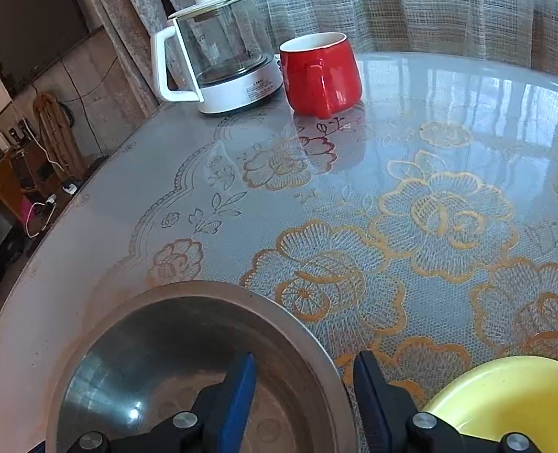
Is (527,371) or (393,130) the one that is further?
(393,130)

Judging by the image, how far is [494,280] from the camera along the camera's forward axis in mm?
173

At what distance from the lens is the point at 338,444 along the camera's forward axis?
0.316 feet

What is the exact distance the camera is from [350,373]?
0.163 meters

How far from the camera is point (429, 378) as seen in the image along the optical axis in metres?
0.147

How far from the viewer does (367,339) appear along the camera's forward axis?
0.174 m

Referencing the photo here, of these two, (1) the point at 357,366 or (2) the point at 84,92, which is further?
(2) the point at 84,92

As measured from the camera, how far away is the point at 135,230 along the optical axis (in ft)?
1.029

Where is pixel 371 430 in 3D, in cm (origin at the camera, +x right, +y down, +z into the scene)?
(2.6, 5.8, 7.6)

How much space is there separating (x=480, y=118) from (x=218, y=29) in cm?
34.3

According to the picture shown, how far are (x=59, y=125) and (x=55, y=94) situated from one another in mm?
175

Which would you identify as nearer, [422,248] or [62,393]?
[62,393]

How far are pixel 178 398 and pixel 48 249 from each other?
32.4 centimetres

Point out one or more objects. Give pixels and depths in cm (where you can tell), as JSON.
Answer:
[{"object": "red mug", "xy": [321, 75], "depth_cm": 31.5}, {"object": "glass kettle", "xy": [217, 54]}, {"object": "yellow bowl", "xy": [521, 410], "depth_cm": 10.5}]

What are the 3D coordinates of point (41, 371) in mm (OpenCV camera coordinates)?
(-234, 126, 223)

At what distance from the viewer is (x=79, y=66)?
3.678ft

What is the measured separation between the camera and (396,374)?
0.154 m

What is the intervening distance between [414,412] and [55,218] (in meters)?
1.719
